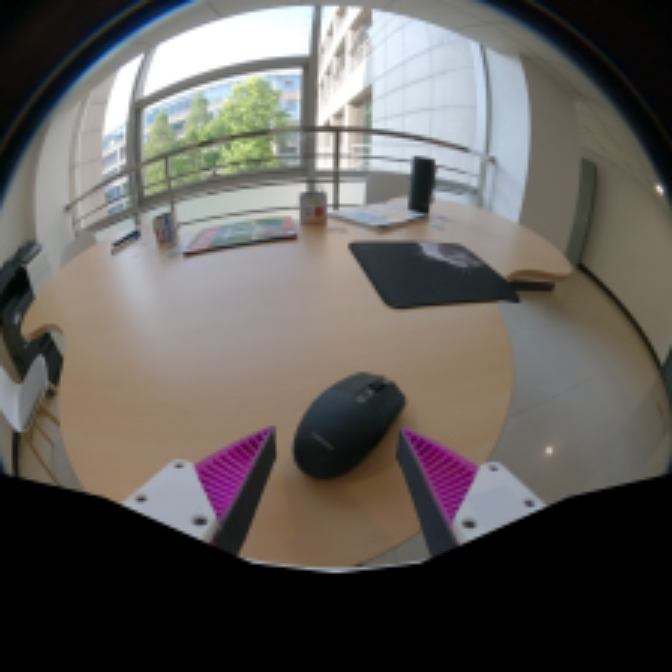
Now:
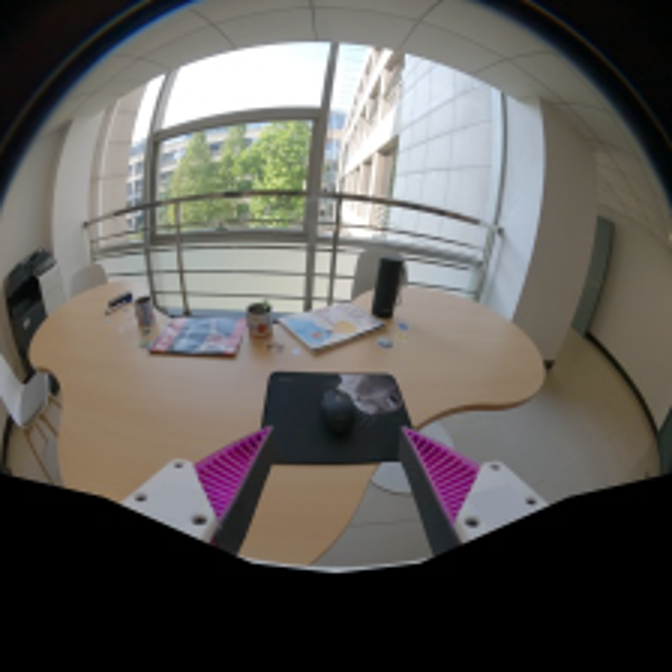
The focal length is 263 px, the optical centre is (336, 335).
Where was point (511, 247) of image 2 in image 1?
[505, 174]
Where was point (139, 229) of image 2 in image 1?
[124, 195]
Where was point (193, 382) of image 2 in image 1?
[258, 262]
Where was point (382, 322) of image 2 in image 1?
[423, 214]
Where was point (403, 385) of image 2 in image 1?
[474, 252]
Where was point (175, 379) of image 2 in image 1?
[232, 264]
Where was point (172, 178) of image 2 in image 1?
[158, 138]
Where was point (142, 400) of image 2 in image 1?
[191, 291]
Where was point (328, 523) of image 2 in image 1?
[496, 352]
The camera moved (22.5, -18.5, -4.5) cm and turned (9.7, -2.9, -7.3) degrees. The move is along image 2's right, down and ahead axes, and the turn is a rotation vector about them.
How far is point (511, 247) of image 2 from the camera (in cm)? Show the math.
Match in image 1: (505, 174)
Lens distortion: too large to triangulate
Depth by eye ≈ 169.5 cm
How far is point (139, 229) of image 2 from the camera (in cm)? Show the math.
Match in image 1: (124, 195)
Lens distortion: too large to triangulate
Depth by eye ≈ 177.8 cm
